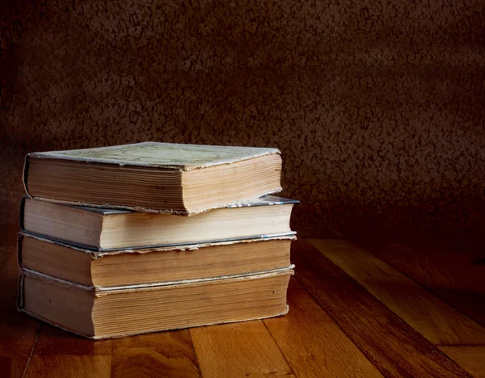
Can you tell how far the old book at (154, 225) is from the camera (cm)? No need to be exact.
83
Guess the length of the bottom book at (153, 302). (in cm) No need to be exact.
22
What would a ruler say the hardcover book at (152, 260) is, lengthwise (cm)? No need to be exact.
22
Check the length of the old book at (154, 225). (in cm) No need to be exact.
22
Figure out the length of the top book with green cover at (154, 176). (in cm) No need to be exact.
21
